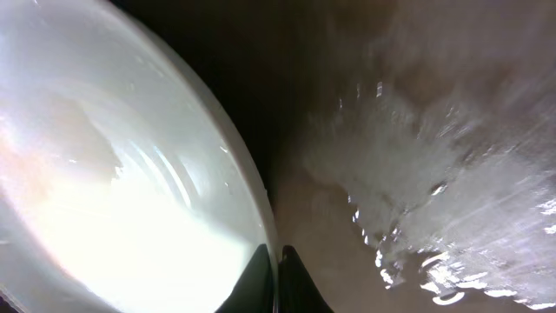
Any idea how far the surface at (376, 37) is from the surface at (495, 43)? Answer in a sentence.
The Euclidean distance from the surface at (376, 37) to the surface at (495, 43) measures 0.030 m.
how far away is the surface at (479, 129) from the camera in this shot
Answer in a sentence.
In this image, the depth of the surface at (479, 129) is roughly 0.081 m.
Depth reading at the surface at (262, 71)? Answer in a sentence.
The camera is separated from the surface at (262, 71) by 0.094 m.
